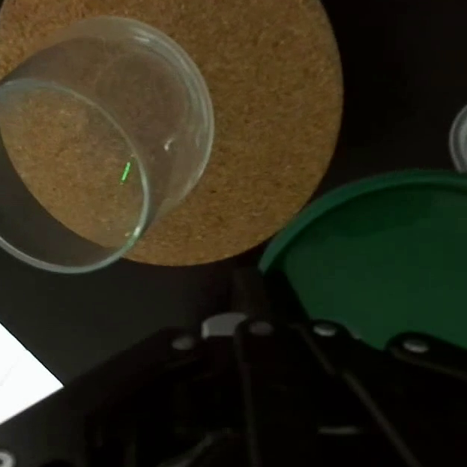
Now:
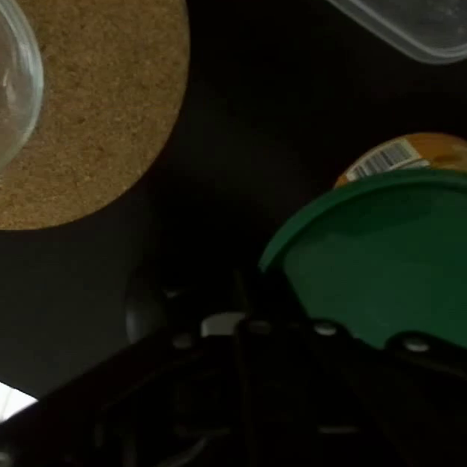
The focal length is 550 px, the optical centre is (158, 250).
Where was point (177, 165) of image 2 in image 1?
hidden
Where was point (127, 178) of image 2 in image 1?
[232, 248]
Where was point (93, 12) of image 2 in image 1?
[260, 114]
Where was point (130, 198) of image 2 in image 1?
[226, 263]
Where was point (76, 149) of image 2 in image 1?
[199, 211]
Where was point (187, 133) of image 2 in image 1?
hidden
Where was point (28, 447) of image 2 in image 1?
on the gripper
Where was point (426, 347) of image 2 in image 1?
on the gripper
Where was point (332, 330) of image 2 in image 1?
on the gripper
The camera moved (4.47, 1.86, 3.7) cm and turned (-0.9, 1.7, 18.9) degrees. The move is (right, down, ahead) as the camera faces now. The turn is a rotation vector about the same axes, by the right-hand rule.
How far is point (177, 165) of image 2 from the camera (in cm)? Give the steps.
In image 1: hidden, so can't triangulate
Depth ~ 27.8 cm
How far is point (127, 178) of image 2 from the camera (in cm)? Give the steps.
In image 1: (232, 248)
Lens distortion: small
Corrected for the turn = (232, 248) rotated by (0.9, -1.7, -18.9) degrees = (210, 218)
Shift in x = 210 - 127 = 83 px
Pixels from centre = 210 - 158 = 52 px
Depth = (focal length * move right - pixels from centre * move ahead) / shift = (550 * 4.47 - 52 * 3.7) / 83 = (2458.5 - 192.4) / 83 = 2266.1 / 83 = 27.3 cm
